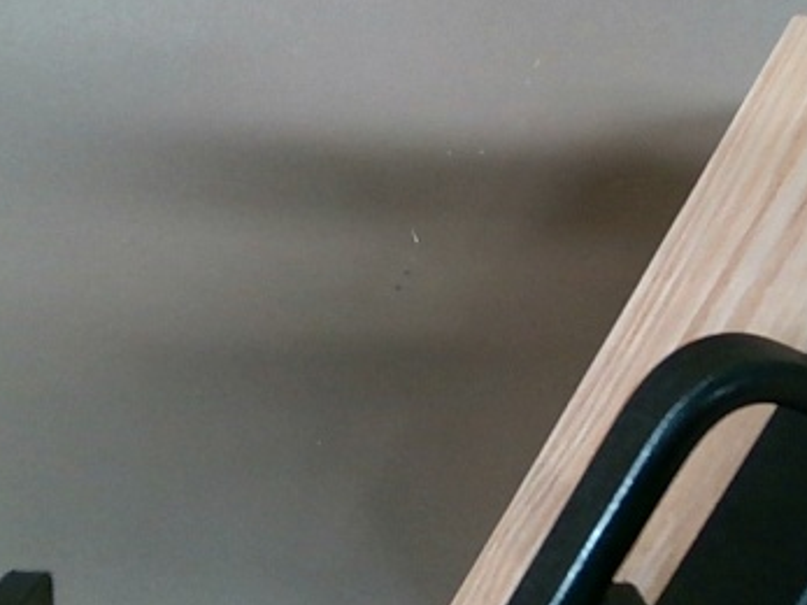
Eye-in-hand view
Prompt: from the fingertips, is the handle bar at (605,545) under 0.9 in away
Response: No.

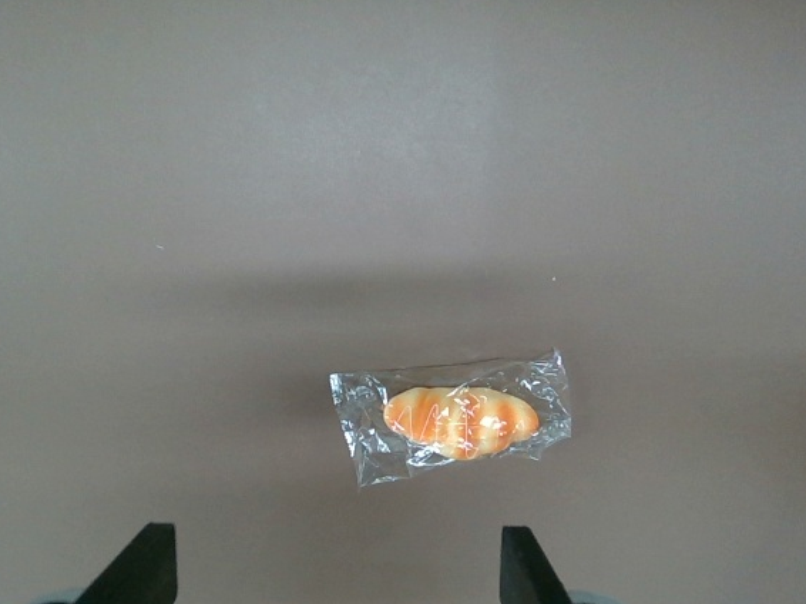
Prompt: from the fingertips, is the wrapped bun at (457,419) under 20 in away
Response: Yes.

